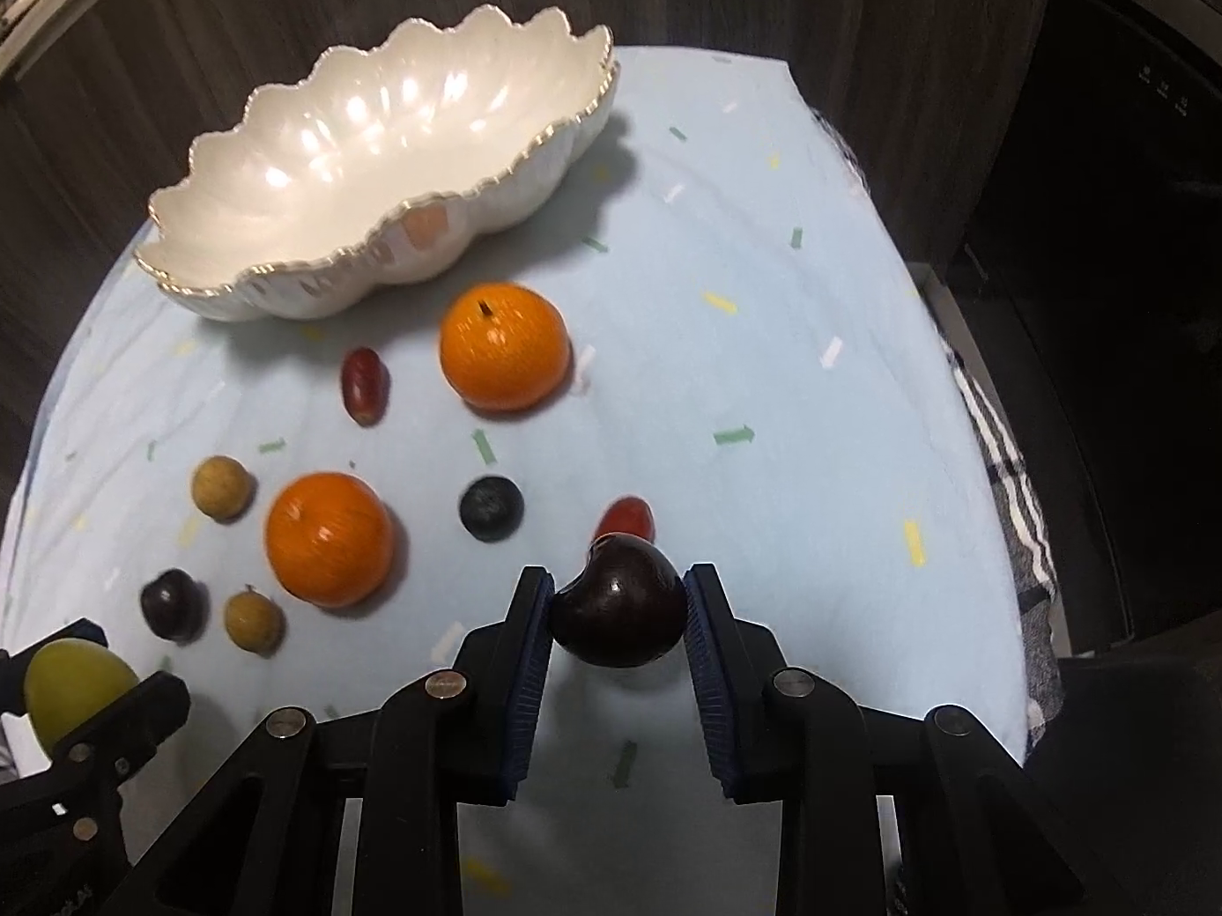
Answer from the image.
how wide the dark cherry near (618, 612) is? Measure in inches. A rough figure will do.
Probably around 1 in.

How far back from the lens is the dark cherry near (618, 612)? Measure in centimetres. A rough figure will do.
Depth: 10 cm.

